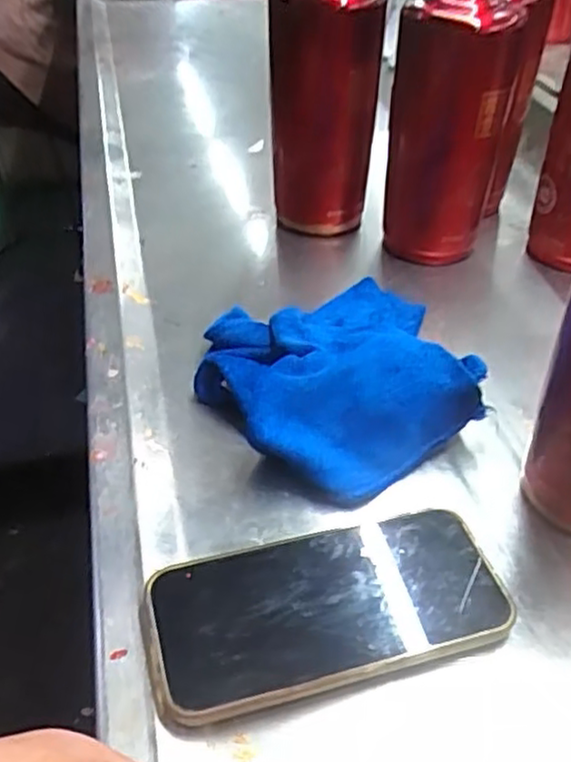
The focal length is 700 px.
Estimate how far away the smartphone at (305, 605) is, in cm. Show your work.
Opposite edges: (148, 661), (496, 573)
True size across the view ≈ 16.5 cm
Apparent size = sqrt((496 - 148)^2 + (661 - 573)^2) = 359 px
Depth = focal length * true size / apparent size = 700 * 16.5 / 359 = 32.2 cm
